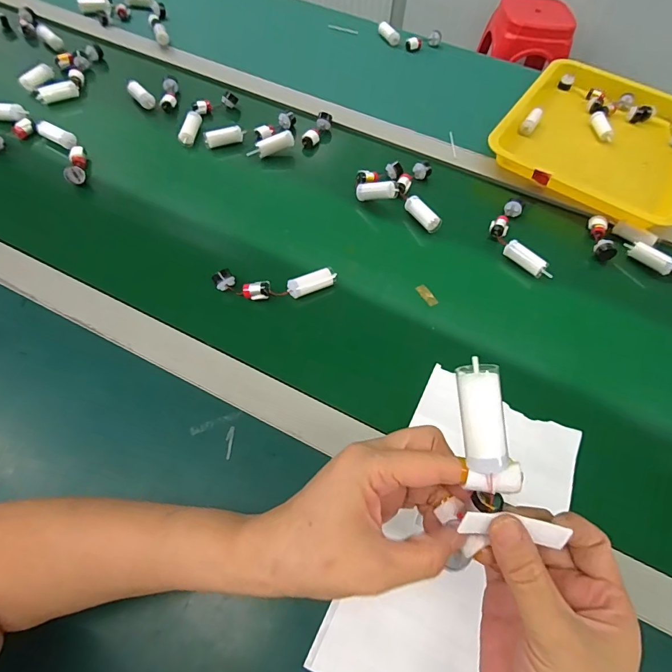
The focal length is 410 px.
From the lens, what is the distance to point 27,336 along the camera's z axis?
413 mm

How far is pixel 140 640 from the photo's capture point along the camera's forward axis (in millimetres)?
292

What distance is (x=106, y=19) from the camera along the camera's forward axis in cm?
70.8

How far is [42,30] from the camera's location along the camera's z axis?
681 mm

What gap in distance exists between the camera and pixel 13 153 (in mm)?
568

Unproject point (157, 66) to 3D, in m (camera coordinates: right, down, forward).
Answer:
(-0.284, -0.429, 0.648)

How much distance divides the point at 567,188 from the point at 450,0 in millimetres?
1881

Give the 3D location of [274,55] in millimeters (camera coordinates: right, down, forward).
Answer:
(-116, -532, 769)

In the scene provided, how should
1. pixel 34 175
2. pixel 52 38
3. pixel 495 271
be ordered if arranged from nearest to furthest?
pixel 495 271 < pixel 34 175 < pixel 52 38

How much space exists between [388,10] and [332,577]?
2435 mm

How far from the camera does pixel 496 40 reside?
1526 mm

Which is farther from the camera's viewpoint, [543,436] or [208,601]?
[543,436]

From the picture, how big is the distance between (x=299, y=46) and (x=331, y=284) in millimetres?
583

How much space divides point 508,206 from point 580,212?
10.6cm

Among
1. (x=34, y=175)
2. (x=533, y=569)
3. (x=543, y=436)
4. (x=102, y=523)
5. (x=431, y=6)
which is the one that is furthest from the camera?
(x=431, y=6)

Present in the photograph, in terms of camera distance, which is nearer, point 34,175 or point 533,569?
point 533,569

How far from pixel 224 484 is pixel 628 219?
0.575 m

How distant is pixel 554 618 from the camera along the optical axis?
0.198 m

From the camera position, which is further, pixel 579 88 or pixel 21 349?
pixel 579 88

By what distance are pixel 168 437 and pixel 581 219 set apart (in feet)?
1.880

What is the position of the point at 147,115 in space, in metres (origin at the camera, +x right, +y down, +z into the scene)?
(-0.285, -0.333, 0.618)

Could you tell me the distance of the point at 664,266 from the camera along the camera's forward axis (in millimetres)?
493

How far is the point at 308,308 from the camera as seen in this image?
46.3 centimetres
